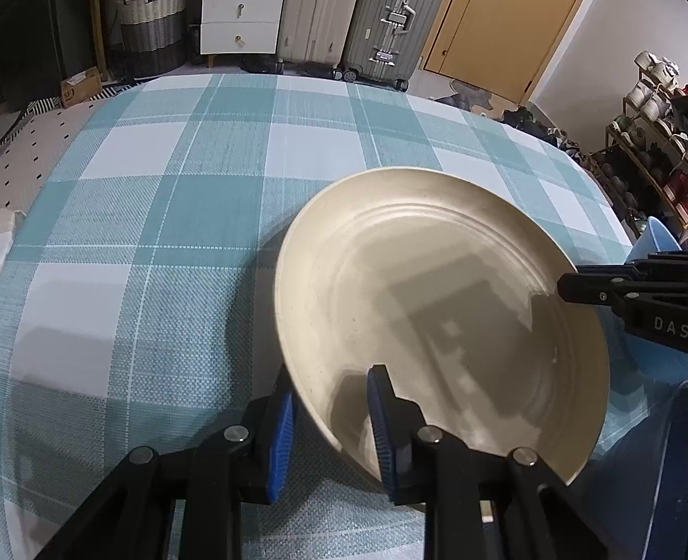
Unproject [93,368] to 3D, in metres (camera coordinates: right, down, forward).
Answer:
(-0.124, 0.043, 0.116)

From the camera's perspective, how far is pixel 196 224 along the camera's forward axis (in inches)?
6.76

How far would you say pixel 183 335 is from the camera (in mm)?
138

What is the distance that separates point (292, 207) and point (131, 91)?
0.262 m

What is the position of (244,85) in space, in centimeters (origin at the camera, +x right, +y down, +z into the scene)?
(-10.1, -20.1, 27.0)

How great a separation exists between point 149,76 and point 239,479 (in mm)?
1875

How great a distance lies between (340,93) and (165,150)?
189mm

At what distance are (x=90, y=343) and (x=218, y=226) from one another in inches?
3.96

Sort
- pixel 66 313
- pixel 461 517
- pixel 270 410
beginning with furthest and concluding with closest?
pixel 66 313, pixel 270 410, pixel 461 517

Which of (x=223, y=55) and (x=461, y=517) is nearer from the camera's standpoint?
(x=461, y=517)

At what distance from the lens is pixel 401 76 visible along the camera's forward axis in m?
1.395

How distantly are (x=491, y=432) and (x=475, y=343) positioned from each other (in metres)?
0.055

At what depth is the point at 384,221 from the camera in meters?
0.193

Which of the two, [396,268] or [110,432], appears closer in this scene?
[110,432]

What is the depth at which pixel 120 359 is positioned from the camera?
0.403 ft

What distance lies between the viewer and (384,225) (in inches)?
7.57

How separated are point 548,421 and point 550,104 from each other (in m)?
3.215

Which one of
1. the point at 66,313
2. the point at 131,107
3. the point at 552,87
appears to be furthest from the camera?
the point at 552,87

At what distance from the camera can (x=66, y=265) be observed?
0.450 ft

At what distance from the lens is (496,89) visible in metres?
2.169

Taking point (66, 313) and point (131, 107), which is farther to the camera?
point (131, 107)

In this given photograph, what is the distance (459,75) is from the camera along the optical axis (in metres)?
2.059

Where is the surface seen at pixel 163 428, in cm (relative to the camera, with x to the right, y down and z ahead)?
(-8.1, 6.7, 11.4)
